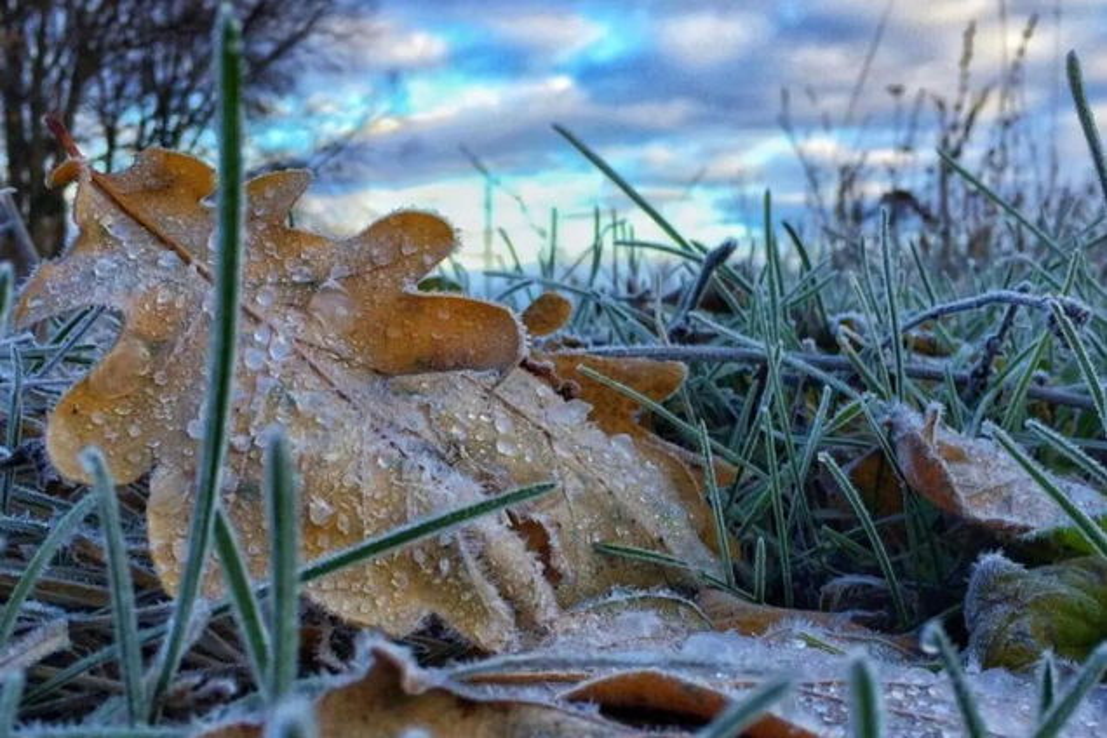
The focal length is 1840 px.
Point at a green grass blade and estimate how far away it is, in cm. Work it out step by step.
Position in the image: (321, 566)
Edge pixels: (28, 691), (550, 483)
Apparent span = √((550 - 28)² + (691 - 483)²) = 562 px
Physical span ≈ 6.5 cm
Distance from the camera = focal length × physical span / apparent span = 1840 × 6.5 / 562 = 21.3 cm
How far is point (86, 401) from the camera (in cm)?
24.9
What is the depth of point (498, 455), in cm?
27.9
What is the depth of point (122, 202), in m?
0.28
